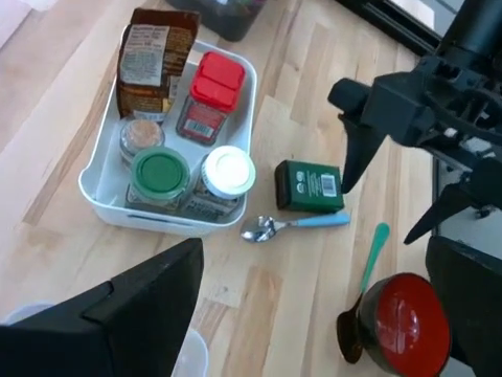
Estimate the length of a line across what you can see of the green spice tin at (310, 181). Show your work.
Real size ≈ 6.2 cm
Endpoints: (307, 211), (312, 163)
Size in the image = √((312 - 307)² + (211 - 163)²) = 48 px
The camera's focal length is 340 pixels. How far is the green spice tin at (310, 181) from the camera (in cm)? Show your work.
Distance = focal length × real size / size in the image = 340 × 6.2 / 48 = 43.9 cm
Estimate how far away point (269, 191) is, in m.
0.425
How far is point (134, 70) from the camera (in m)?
0.330
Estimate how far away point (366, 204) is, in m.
0.490
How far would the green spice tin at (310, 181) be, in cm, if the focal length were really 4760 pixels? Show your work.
Distance = focal length × real size / size in the image = 4760 × 6.2 / 48 = 614.8 cm
